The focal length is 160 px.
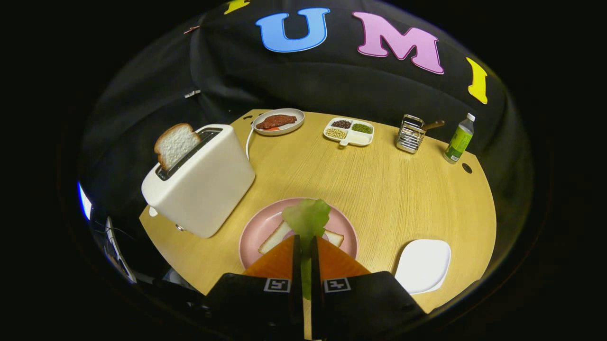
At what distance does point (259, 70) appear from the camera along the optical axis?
0.542m

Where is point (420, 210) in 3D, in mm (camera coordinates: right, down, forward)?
(253, 86, 276)

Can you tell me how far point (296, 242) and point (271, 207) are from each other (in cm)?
16.5

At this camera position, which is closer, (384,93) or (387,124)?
(384,93)

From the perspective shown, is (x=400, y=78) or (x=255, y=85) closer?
(x=400, y=78)

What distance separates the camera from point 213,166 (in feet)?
0.738

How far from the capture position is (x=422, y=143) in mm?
440

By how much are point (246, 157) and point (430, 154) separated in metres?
0.546

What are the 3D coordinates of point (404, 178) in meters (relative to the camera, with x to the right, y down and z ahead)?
(0.246, 0.005, 0.343)

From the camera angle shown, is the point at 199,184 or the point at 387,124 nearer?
the point at 199,184

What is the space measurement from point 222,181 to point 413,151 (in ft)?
1.683

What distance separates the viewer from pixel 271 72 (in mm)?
540

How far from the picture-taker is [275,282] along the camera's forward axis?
0.206 ft

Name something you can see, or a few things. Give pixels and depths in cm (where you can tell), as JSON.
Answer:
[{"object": "grey dish", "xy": [295, 126], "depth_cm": 50.7}, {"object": "pink plate", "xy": [251, 237], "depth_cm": 24.6}, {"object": "white tray", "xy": [423, 264]}, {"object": "lettuce leaf", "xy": [307, 219]}, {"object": "table", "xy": [379, 189], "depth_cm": 32.9}, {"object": "white divided dish", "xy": [349, 131], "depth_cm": 47.7}]

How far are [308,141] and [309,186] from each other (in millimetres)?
195

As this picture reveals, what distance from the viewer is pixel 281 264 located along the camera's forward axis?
0.091 meters

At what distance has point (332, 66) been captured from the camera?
45.4 centimetres

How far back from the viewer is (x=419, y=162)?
14.86 inches
